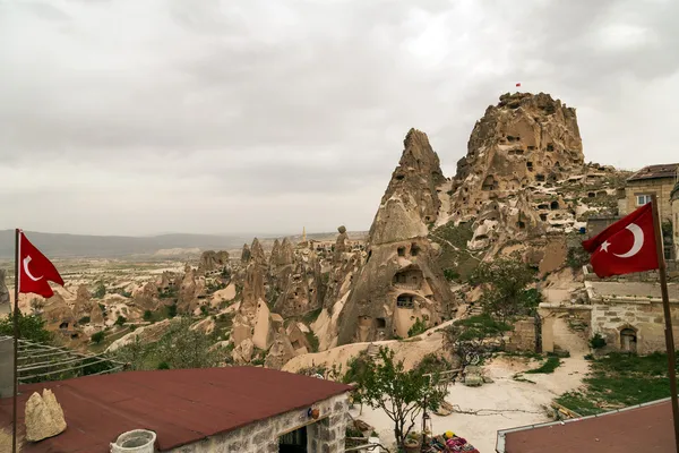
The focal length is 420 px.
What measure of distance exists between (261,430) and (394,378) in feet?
17.3

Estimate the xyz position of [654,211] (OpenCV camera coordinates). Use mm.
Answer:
(4103, -199, 5410)

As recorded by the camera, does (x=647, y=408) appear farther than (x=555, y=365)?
No

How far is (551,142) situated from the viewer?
6462 cm

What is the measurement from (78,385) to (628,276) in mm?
27774

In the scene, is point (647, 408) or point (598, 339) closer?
point (647, 408)

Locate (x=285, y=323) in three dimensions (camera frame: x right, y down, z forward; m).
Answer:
(-5.38, 9.69, 41.62)

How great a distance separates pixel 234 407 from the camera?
22.4ft

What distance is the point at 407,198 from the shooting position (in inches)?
1820

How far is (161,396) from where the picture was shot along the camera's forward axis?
287 inches

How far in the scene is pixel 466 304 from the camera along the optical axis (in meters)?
33.0

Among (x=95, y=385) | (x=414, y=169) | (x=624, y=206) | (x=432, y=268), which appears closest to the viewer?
(x=95, y=385)

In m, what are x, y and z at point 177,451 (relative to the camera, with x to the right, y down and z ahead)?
(-2.11, 2.92, 5.39)

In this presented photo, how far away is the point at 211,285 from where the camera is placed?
212ft

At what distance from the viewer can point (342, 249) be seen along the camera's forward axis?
5097 cm

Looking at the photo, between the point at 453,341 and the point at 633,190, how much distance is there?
2225cm

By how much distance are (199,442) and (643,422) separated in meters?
6.97

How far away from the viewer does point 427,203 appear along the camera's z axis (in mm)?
69500

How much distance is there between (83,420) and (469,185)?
6308 cm

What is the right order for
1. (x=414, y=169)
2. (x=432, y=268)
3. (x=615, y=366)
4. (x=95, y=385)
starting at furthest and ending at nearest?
(x=414, y=169)
(x=432, y=268)
(x=615, y=366)
(x=95, y=385)

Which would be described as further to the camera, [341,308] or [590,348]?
[341,308]

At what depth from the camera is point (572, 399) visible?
1405cm

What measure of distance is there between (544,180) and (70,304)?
66392mm
